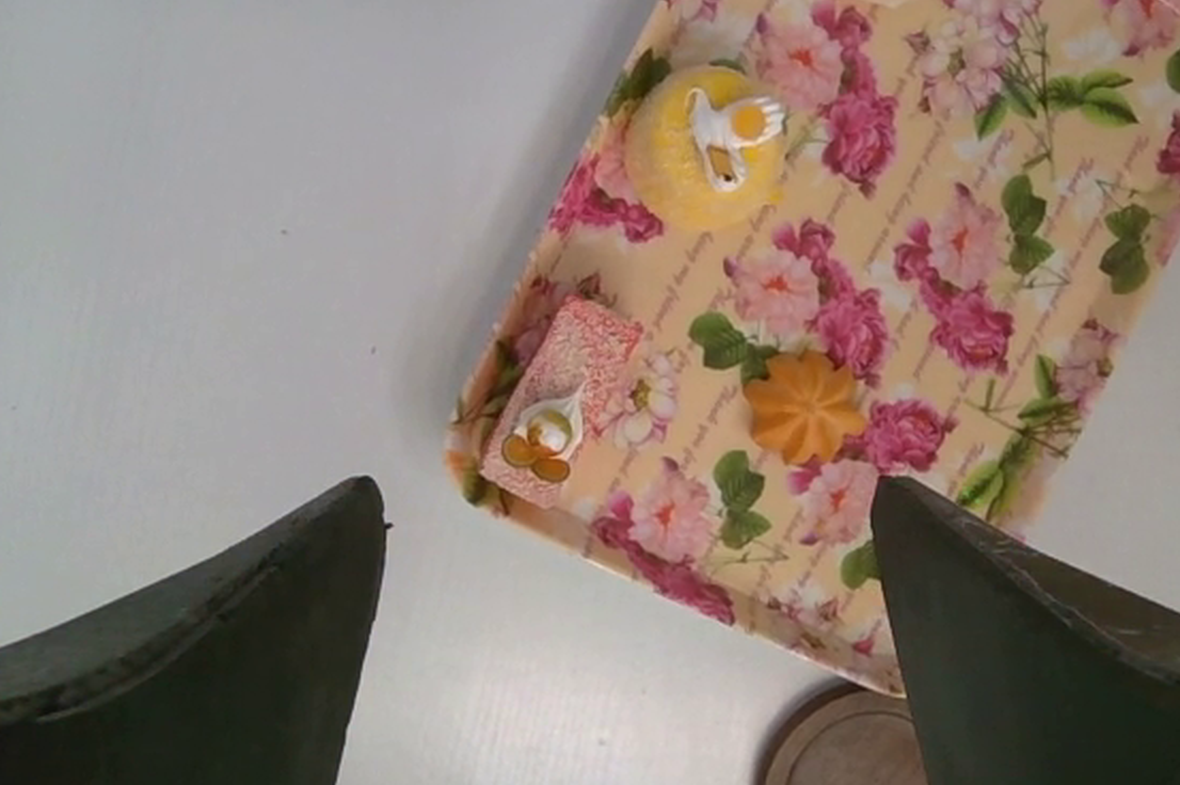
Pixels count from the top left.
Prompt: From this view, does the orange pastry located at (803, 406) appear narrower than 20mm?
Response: No.

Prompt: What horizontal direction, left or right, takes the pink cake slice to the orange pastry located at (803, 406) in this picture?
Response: Right.

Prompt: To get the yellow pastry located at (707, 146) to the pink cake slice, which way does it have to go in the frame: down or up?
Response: Down.

